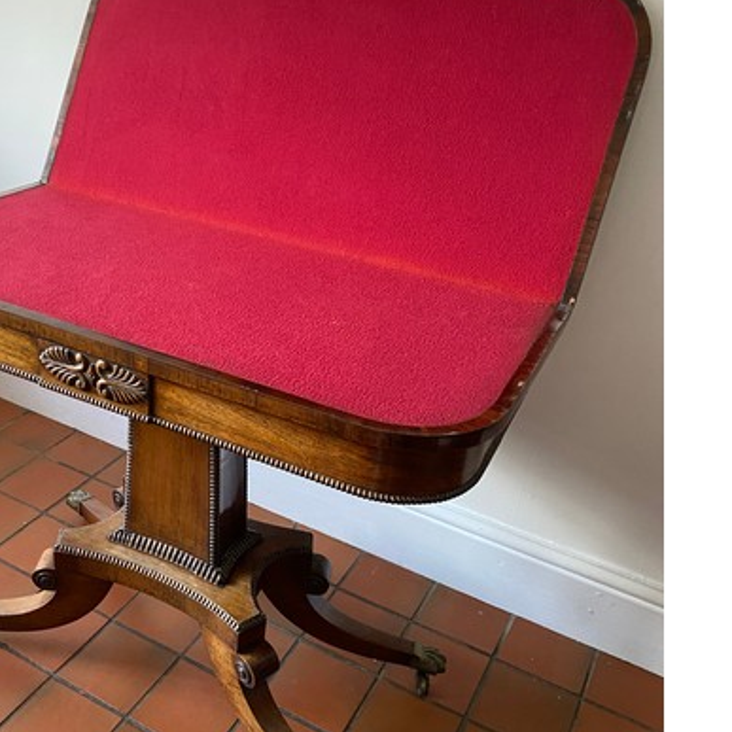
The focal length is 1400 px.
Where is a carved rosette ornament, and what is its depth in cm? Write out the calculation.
Position in the image: (93, 375)
Opposite edges: (40, 354), (146, 396)
Span in pixels = √((146 − 40)² + (396 − 354)²) = 114 px
Actual span ≈ 13.6 cm
Depth = focal length × actual span / span in pixels = 1400 × 13.6 / 114 = 167.0 cm
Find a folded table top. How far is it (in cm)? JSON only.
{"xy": [314, 176], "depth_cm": 195.9}
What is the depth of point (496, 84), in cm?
185.0
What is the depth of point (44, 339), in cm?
169.0
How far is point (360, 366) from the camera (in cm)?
160.2
